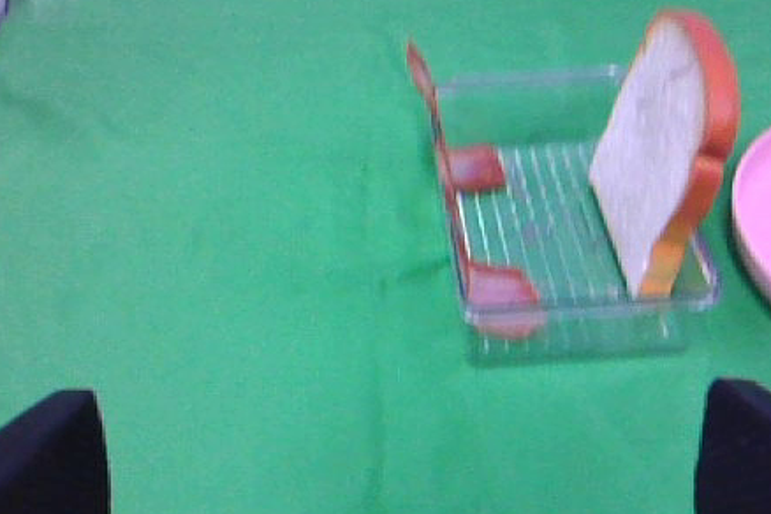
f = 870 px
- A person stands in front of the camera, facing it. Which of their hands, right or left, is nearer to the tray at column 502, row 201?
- left
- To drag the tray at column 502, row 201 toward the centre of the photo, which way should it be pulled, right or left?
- left
